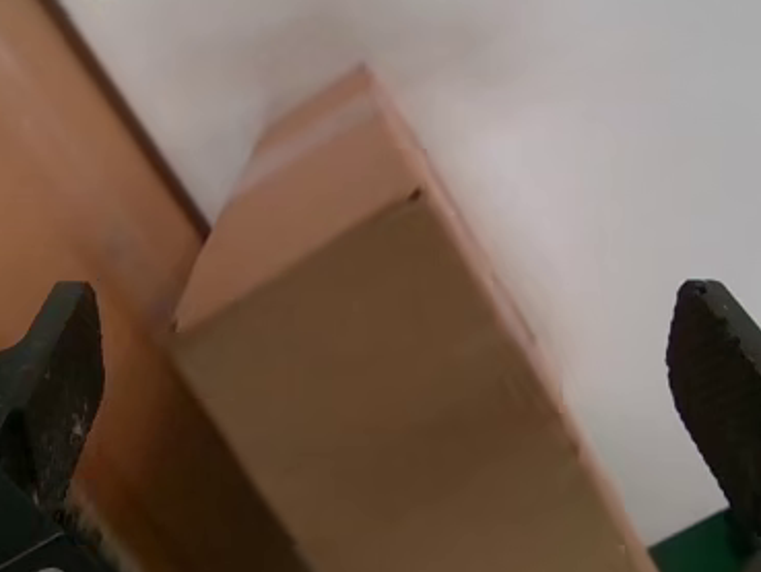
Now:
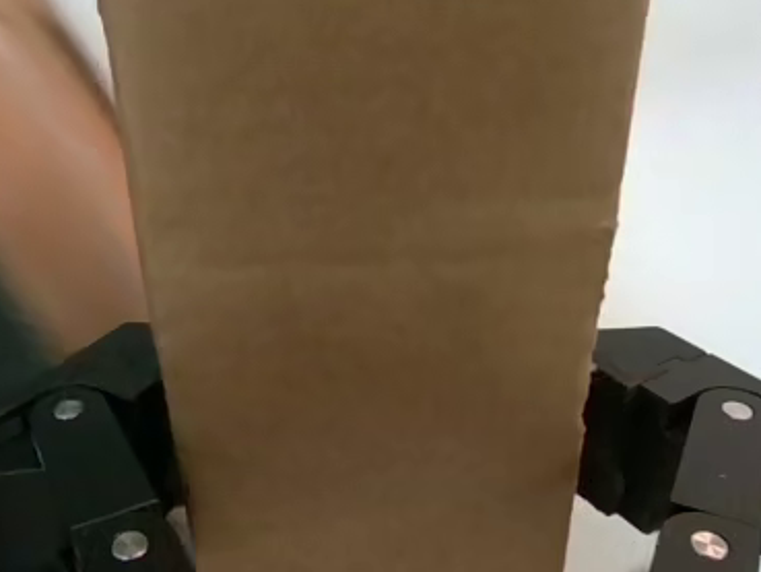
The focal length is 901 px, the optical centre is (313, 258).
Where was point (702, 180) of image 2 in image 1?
[760, 89]
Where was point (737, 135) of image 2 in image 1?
out of view
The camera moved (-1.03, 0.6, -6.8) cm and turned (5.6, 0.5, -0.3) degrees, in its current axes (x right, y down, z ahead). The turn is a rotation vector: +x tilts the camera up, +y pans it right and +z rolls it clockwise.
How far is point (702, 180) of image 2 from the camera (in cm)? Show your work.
Match in image 1: (760, 89)
Lens distortion: small
Corrected for the turn = (760, 89) rotated by (-5.6, -0.5, 0.3) degrees = (745, 182)
Parallax in x = 745 - 702 = 43 px
Pixels from centre = 745 - 313 = 432 px
Depth = (focal length * move right - pixels from centre * move ahead) / parallax = (901 * (-1.03) - 432 * (-6.8)) / 43 = (-928.03 - (-2937.6)) / 43 = 2009.57 / 43 = 46.7 cm
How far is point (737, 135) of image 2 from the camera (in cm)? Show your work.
Match in image 1: out of view, so can't triangulate
Depth by eye ≈ 46.1 cm
